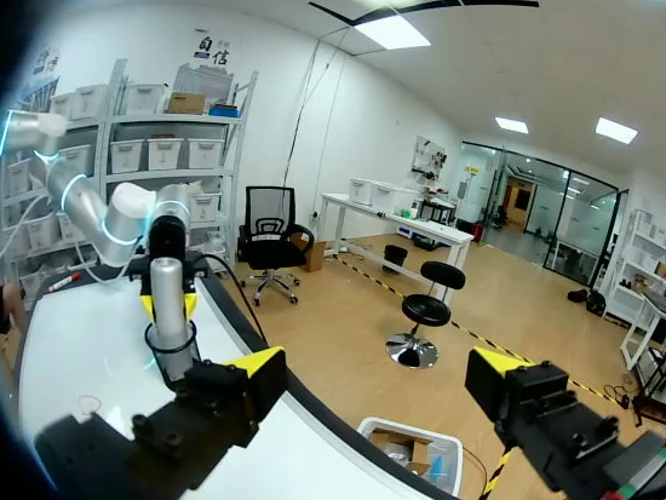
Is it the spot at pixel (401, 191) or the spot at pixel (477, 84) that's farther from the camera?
spot at pixel (477, 84)
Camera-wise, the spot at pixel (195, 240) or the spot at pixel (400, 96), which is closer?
spot at pixel (195, 240)
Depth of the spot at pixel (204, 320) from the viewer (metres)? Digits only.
0.49
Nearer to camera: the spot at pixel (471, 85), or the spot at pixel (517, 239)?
spot at pixel (471, 85)
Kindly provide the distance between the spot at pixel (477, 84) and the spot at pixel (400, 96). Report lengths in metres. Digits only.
1.27
